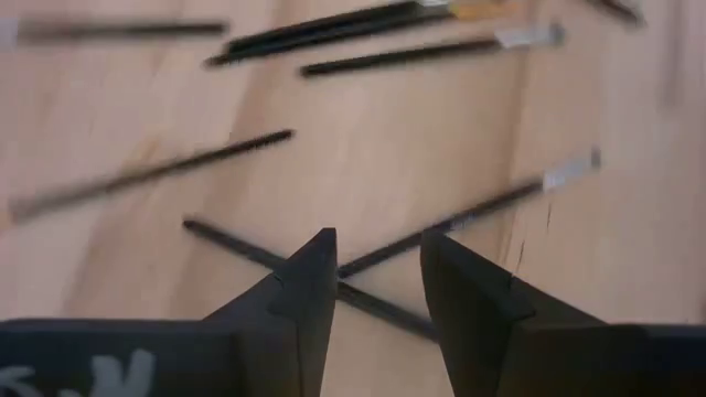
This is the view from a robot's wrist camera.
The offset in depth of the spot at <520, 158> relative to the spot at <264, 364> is 0.13 meters.
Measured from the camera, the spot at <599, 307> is 0.16 meters away.
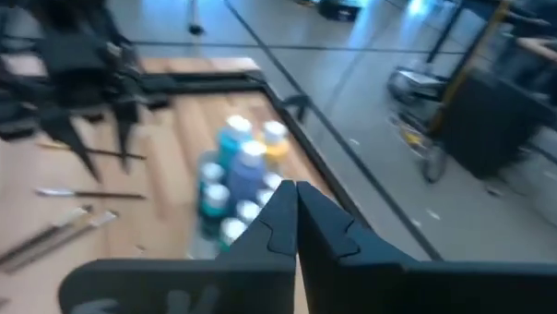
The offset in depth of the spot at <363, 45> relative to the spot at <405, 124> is 1.25 meters.
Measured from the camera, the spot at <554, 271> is 0.04 meters away.
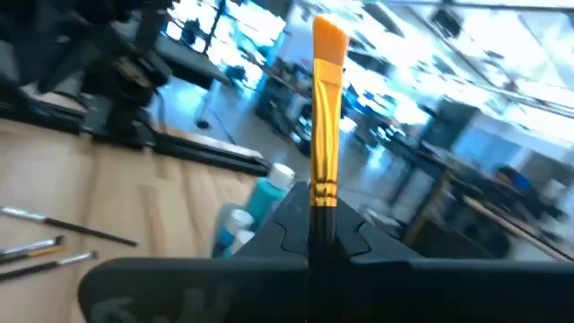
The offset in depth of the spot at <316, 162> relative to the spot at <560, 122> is -3.40 meters.
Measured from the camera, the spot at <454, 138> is 2.59 meters away.
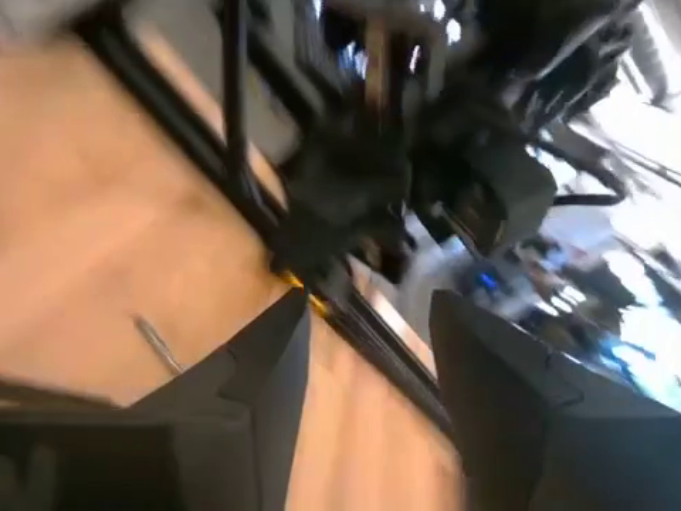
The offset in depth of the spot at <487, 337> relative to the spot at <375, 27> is -0.10 meters.
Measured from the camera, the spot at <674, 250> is 4.42 meters away.
